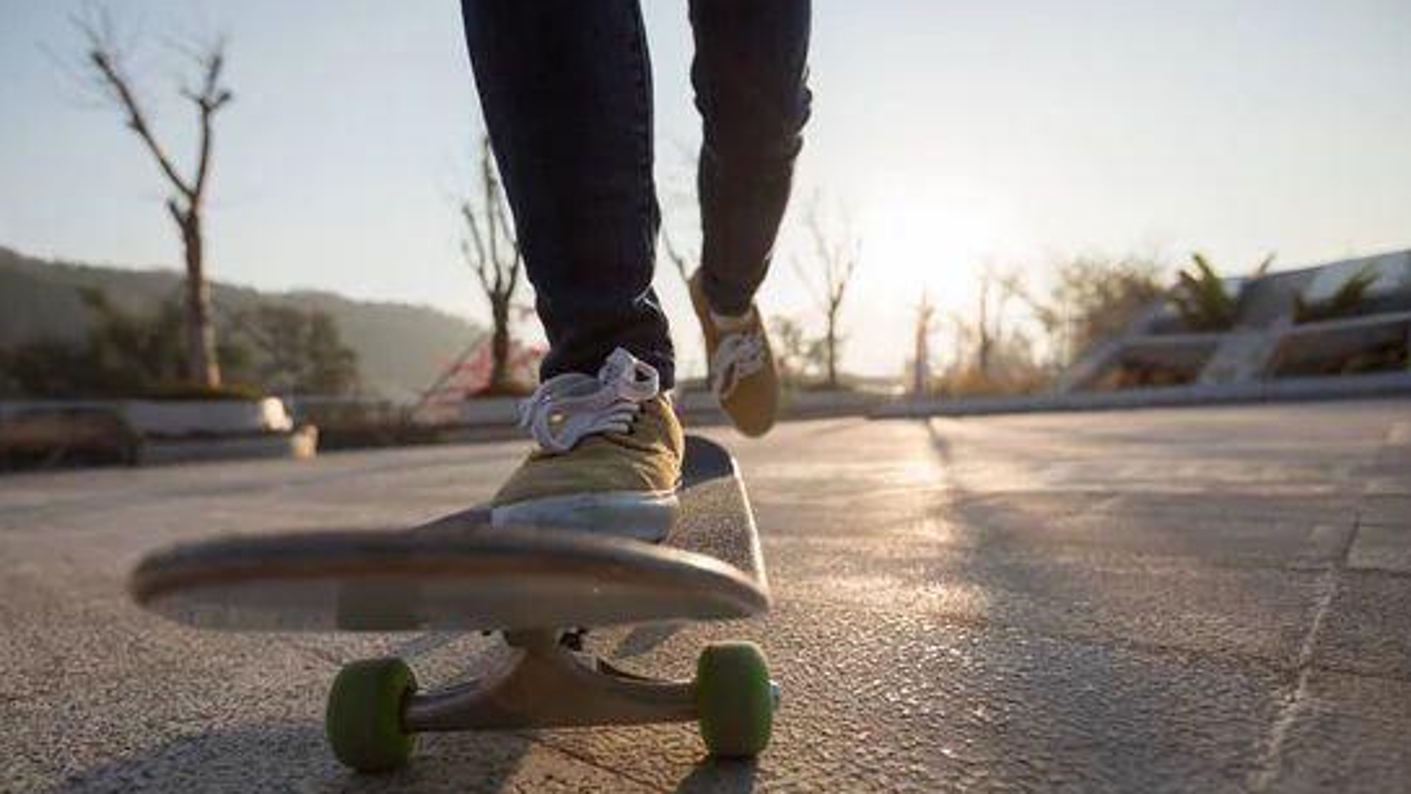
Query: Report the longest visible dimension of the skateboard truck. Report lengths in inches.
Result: 7.6 in
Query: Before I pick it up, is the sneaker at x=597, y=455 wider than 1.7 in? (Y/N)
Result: Y
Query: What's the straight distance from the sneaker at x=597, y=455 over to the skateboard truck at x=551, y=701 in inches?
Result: 6.7 in
